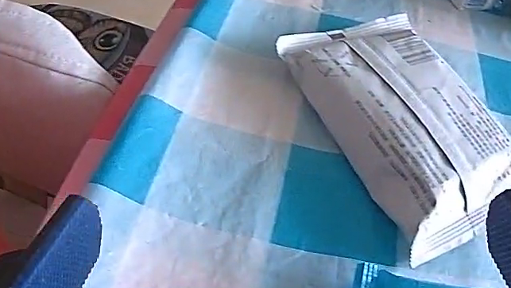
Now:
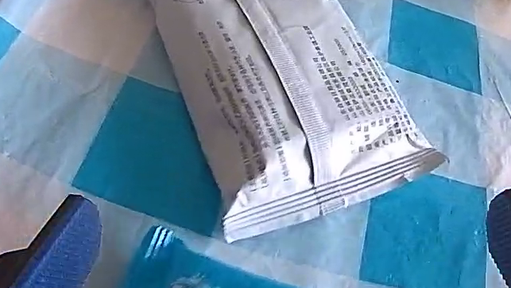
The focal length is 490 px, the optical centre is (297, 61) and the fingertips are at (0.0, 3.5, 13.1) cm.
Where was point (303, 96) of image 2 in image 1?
[449, 145]
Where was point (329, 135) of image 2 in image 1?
[473, 172]
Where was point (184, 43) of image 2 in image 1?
[342, 111]
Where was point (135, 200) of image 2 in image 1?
[328, 246]
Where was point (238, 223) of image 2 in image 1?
[420, 250]
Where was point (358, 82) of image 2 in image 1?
[482, 128]
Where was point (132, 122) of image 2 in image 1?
[306, 182]
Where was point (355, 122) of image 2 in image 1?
[488, 160]
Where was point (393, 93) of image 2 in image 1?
[506, 133]
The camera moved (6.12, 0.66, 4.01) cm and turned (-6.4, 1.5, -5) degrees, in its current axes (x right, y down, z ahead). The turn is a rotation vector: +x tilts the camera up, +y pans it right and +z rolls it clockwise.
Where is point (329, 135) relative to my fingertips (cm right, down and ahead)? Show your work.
Same point in image 1: (473, 172)
Lens distortion: too large to triangulate
Depth by eye ~ 18.2 cm
Right of the camera = (x - centre x) * depth / focal length = (329 - 297) * 18.2 / 490 = 1.2 cm
Down from the camera = (y - centre y) * depth / focal length = (135 - 61) * 18.2 / 490 = 2.7 cm
Offset = (right, down, depth) - fingertips = (1.2, 2.7, 18.2) - (0.0, 3.5, 13.1) = (1.2, -0.8, 5.1) cm
Is that point where the fingertips would close? no
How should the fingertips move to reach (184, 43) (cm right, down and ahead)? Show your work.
Same point in image 1: (342, 111)
Lens distortion: small
With the camera's turn undone = (342, 111) rotated by (6.4, -1.5, 5) degrees = (327, 59)
Disparity in x = 327 - 184 = 143 px
Pixels from centre = 327 - 297 = 30 px
Depth = (focal length * move right - pixels from centre * move ahead) / disparity = (490 * 6.12 - 30 * 4.01) / 143 = (2998.8 - 120.3) / 143 = 2878.5 / 143 = 20.1 cm
Right of the camera = (x - centre x) * depth / focal length = (184 - 297) * 20.1 / 490 = -4.6 cm
Down from the camera = (y - centre y) * depth / focal length = (43 - 61) * 20.1 / 490 = -0.7 cm
Offset = (right, down, depth) - fingertips = (-4.6, -0.7, 20.1) - (0.0, 3.5, 13.1) = (-4.6, -4.2, 7.0) cm
Is that point where the fingertips would close? no
